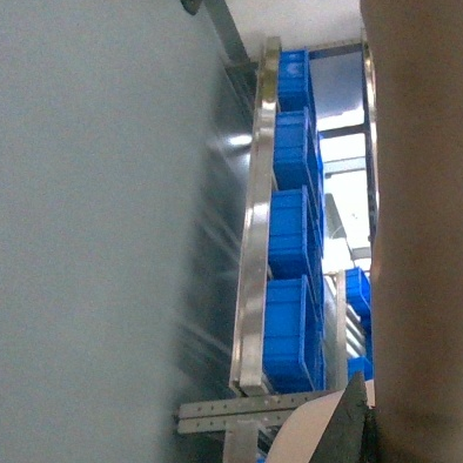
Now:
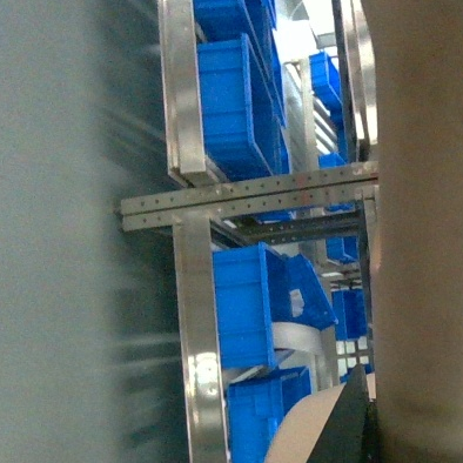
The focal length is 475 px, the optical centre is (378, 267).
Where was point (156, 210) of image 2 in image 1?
[210, 416]
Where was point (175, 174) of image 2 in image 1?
[234, 386]
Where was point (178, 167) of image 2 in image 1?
[237, 380]
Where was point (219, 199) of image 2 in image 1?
[266, 409]
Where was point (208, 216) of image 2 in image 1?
[257, 426]
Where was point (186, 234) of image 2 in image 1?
[235, 440]
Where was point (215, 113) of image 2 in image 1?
[274, 336]
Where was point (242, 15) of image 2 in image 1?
[304, 260]
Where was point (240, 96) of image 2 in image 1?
[295, 324]
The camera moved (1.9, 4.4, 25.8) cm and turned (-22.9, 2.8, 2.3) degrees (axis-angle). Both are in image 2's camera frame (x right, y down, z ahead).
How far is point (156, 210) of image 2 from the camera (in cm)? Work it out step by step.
In image 1: (210, 416)
Lens distortion: small
Corrected for the turn = (210, 416) rotated by (22.9, -2.8, -2.3) degrees = (194, 229)
Parallax in x = 194 − 156 = 38 px
Pixels from centre = 194 − 378 = -184 px
Depth = (focal length × move right − pixels from centre × move ahead) ÷ parallax = (475 × 1.9 − (-184) × 25.8) ÷ 38 = (902.5 − (-4747.2)) ÷ 38 = 5649.7 ÷ 38 = 148.7 cm
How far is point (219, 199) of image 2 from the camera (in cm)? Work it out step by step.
In image 1: (266, 409)
Lens distortion: small
Corrected for the turn = (266, 409) rotated by (22.9, -2.8, -2.3) degrees = (248, 220)
Parallax in x = 248 − 219 = 29 px
Pixels from centre = 248 − 378 = -130 px
Depth = (focal length × move right − pixels from centre × move ahead) ÷ parallax = (475 × 1.9 − (-130) × 25.8) ÷ 29 = (902.5 − (-3354)) ÷ 29 = 4256.5 ÷ 29 = 146.8 cm
